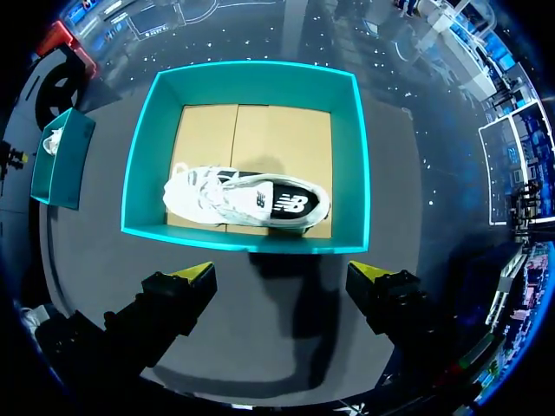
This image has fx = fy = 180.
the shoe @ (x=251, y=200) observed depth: 262 mm.
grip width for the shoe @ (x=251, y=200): 78 mm.
